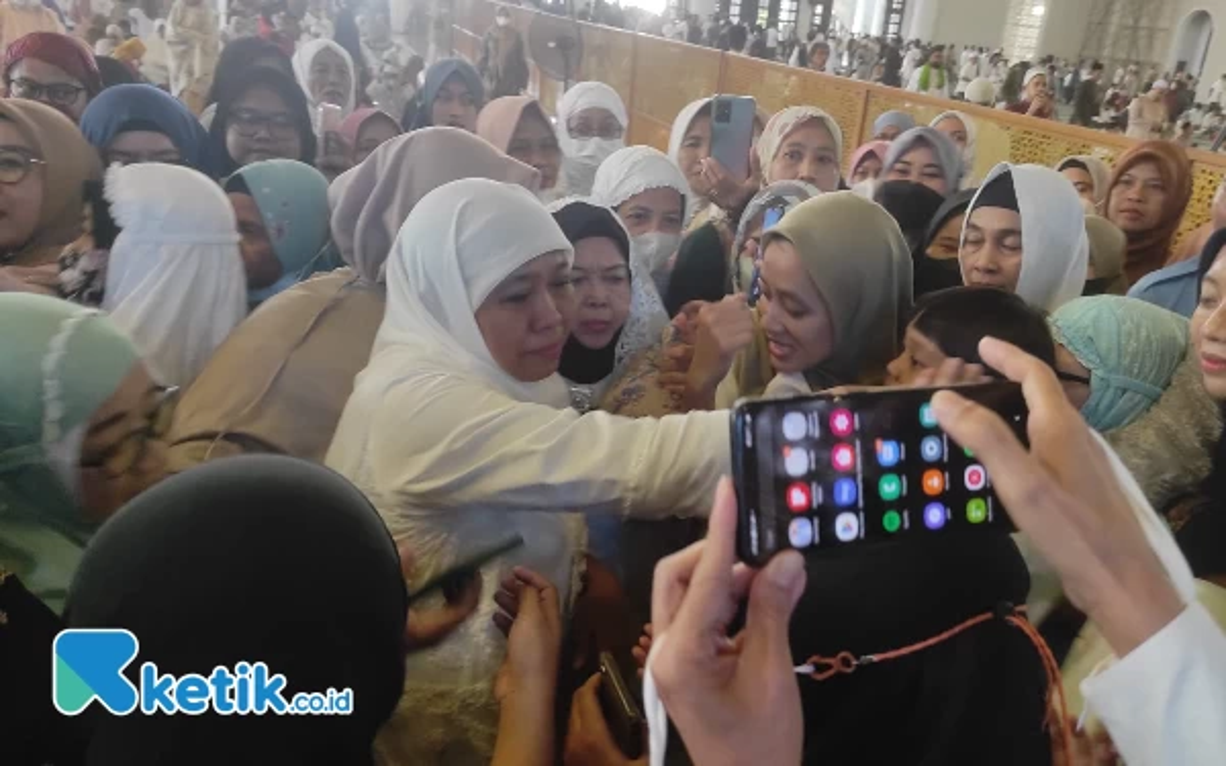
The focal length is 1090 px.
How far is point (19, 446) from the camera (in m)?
0.882
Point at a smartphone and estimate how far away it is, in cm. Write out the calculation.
Position in the image: (861, 470)
Edges: (734, 481), (1024, 442)
Apparent size = √((1024 − 734)² + (481 − 442)²) = 293 px
Physical size ≈ 16.1 cm
Depth = focal length × physical size / apparent size = 1090 × 16.1 / 293 = 59.9 cm
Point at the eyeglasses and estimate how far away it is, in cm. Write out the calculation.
Position in the image: (137, 438)
Edges: (103, 472), (178, 391)
Apparent size = √((178 − 103)² + (472 − 391)²) = 110 px
Physical size ≈ 9.6 cm
Depth = focal length × physical size / apparent size = 1090 × 9.6 / 110 = 95.1 cm
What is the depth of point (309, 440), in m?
1.110
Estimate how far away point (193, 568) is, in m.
0.626
